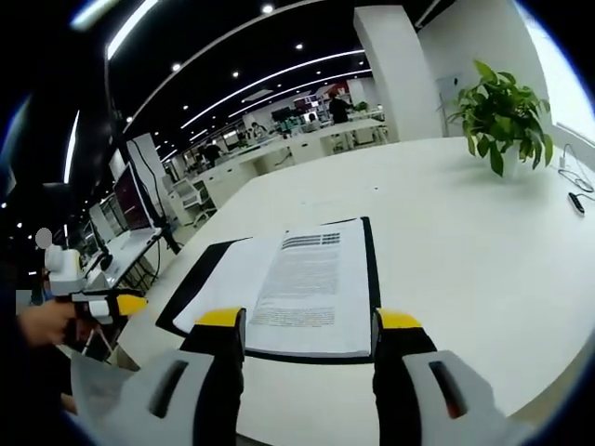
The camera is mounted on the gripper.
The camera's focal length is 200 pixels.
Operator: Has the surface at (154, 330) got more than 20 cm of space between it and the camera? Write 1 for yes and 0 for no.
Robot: 1
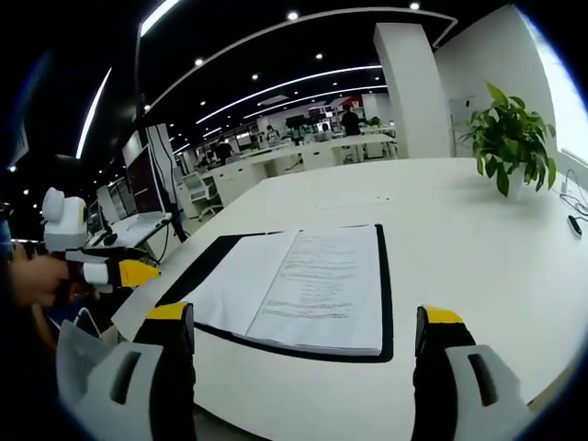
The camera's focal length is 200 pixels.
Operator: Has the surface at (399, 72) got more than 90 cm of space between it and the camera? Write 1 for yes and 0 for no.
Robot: 1
